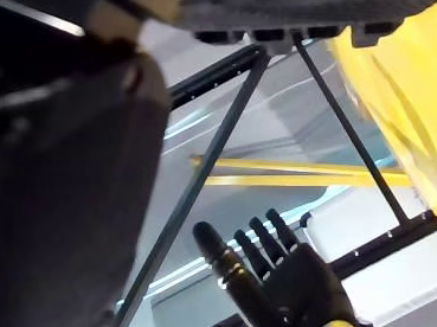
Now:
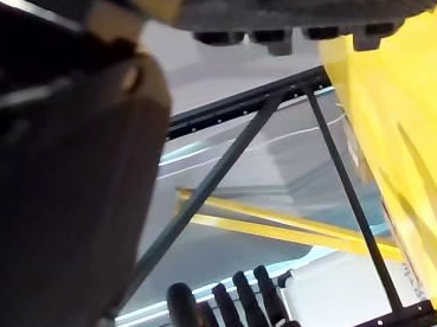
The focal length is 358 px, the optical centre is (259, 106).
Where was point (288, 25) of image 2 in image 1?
on the gripper
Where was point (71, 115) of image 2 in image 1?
on the gripper
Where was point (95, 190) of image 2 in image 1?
on the gripper
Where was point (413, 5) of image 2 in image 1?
on the gripper
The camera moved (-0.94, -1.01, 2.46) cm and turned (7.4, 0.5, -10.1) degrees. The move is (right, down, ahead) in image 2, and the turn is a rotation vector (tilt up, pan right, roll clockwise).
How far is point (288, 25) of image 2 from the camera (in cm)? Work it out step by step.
In image 1: it moves with the camera, so can't triangulate
Depth by eye ~ 7.7 cm
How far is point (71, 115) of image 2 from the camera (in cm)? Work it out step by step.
In image 1: it moves with the camera, so can't triangulate
Depth by eye ~ 5.2 cm
